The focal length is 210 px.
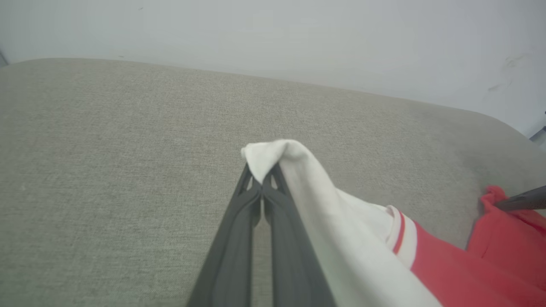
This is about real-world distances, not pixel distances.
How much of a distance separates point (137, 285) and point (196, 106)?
0.200 m

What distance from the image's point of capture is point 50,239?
0.137m

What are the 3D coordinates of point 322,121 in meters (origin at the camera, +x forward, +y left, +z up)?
(0.301, -0.073, 0.036)

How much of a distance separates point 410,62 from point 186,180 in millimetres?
656

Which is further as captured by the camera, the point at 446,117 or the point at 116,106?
the point at 446,117

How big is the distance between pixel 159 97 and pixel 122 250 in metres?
0.197

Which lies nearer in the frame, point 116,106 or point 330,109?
point 116,106

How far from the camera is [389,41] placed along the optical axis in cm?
52.8

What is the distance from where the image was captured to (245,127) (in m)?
0.257

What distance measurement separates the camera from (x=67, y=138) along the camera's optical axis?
7.89 inches

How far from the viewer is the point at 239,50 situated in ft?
1.674

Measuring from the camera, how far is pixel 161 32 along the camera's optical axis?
0.467 metres

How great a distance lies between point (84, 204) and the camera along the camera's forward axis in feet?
0.520

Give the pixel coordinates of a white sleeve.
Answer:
(273,156)

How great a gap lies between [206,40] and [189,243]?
471 millimetres

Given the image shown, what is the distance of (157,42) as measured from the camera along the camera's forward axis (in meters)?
0.481

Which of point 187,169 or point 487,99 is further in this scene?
point 487,99

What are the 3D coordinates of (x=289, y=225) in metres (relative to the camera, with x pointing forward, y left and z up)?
(0.067, -0.006, -0.025)
